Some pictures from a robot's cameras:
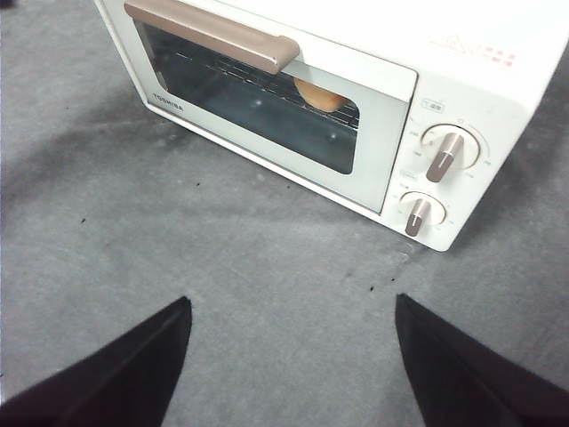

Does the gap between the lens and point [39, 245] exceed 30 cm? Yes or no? yes
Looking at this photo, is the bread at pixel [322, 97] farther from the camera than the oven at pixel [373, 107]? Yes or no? yes
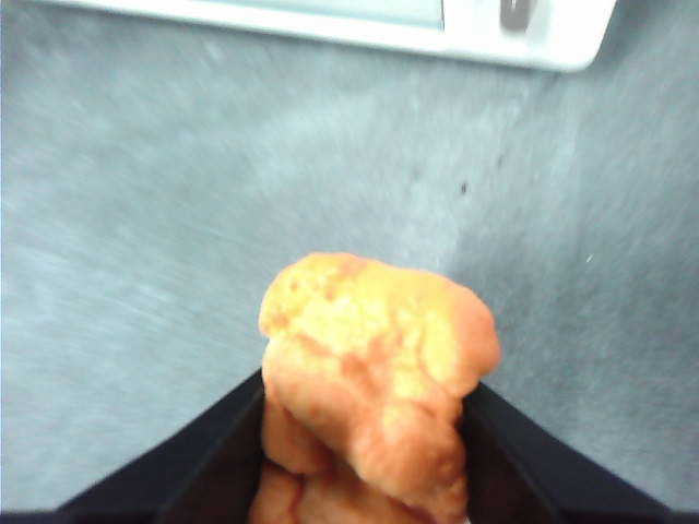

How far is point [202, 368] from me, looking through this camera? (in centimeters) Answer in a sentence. Measured from the camera, point [202, 368] is 23.8 cm away.
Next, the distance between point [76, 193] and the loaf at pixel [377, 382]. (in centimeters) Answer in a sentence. The vector from point [76, 193] to the loaf at pixel [377, 382] has a length of 25.9 cm.
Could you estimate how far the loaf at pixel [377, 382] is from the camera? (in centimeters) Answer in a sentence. From the lens, the loaf at pixel [377, 382] is about 9.4 cm away.
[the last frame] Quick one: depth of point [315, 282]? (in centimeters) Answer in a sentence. Seen from the camera, point [315, 282] lies at a depth of 10.3 cm.
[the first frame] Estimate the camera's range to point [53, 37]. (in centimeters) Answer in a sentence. Point [53, 37] appears at a camera distance of 59.5 cm.
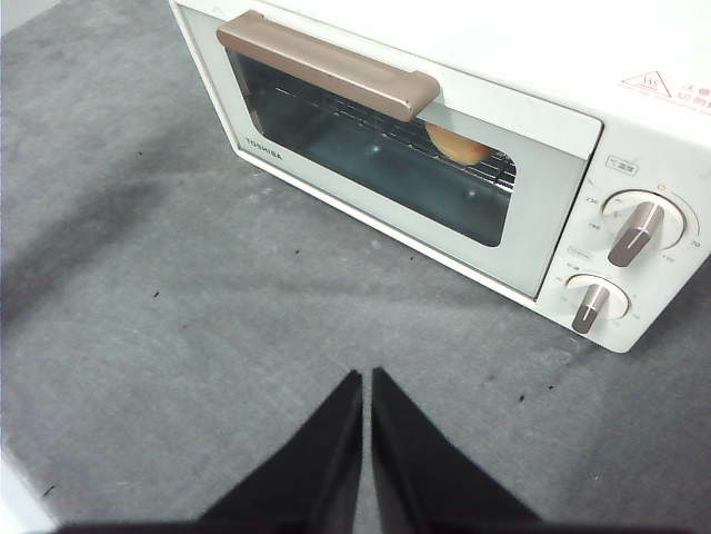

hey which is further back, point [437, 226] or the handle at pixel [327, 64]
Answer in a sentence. Between the handle at pixel [327, 64] and point [437, 226], the one that lies farther from the camera is point [437, 226].
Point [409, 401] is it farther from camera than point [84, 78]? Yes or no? no
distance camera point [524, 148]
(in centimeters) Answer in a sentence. Point [524, 148] is at a depth of 25.5 cm.
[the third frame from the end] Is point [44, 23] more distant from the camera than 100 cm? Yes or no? no
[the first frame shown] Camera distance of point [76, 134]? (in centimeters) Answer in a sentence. The depth at point [76, 134] is 49.0 cm.
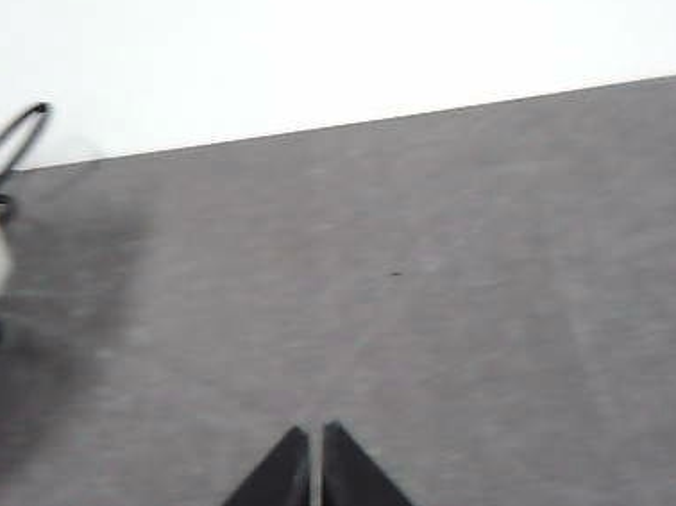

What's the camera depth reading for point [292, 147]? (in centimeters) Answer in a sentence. In camera coordinates, point [292, 147] has a depth of 69.2 cm.
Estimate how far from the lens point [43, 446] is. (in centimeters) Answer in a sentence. Point [43, 446] lies at roughly 36.5 cm from the camera.
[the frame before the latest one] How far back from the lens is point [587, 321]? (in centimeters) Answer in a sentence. The depth of point [587, 321] is 29.5 cm.
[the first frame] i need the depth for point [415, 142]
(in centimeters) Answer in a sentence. The camera is separated from point [415, 142] by 27.4 cm.
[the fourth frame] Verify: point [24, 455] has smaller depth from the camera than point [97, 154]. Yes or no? yes
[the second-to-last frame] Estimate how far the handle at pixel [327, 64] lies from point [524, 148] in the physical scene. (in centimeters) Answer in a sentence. The straight-line distance between point [524, 148] and the handle at pixel [327, 64] is 11.2 cm.
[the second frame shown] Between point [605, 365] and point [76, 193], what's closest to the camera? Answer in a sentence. Between point [605, 365] and point [76, 193], the one that comes first in depth is point [605, 365].
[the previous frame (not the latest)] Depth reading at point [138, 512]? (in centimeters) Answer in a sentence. The image puts point [138, 512] at a depth of 33.5 cm.
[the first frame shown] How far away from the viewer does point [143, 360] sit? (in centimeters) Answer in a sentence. The distance from the camera to point [143, 360] is 9.1 cm.
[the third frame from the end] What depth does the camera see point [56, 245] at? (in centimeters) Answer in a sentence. Along the camera's viewing axis, point [56, 245] is 27.6 cm out.
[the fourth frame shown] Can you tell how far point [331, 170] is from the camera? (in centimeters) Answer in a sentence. The distance between the lens and point [331, 170] is 63.4 cm.
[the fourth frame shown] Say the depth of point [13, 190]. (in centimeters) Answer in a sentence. From the lens, point [13, 190] is about 67.0 cm away.
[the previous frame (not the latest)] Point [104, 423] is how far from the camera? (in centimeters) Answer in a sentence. The camera is separated from point [104, 423] by 37.0 cm.
